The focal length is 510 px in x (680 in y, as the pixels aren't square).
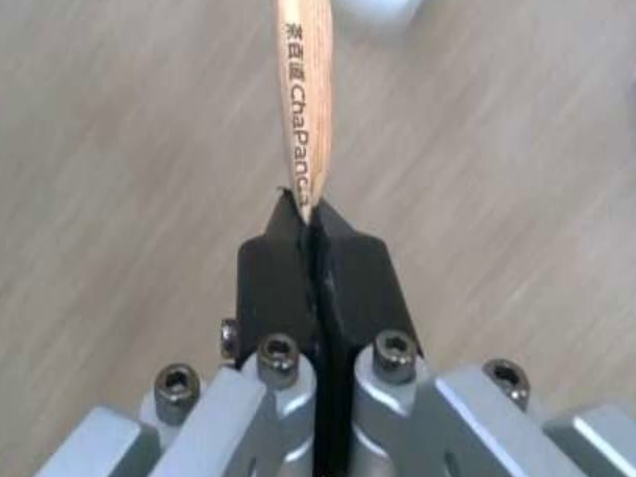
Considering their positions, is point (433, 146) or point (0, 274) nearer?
point (0, 274)

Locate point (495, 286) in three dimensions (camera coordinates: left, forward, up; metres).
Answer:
(-0.103, 0.315, -0.022)

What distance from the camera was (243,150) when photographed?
0.305 metres

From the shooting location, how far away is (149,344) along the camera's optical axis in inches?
9.31

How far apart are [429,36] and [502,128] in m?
0.078

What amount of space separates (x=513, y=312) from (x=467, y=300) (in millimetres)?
28

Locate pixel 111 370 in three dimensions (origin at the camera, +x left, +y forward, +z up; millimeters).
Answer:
(96, 226, -46)

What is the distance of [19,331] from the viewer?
0.723 ft

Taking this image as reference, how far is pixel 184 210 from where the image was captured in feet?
0.900

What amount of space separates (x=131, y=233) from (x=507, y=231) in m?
0.231

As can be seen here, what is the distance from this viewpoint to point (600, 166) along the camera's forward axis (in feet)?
1.286

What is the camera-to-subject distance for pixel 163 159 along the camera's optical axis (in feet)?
0.938

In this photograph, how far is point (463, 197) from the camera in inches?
13.37

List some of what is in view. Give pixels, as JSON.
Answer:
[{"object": "stick", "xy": [303, 40]}]

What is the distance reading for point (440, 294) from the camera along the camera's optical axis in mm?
301

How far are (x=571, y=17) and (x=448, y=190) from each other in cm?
23.3

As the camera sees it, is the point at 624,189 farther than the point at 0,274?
Yes
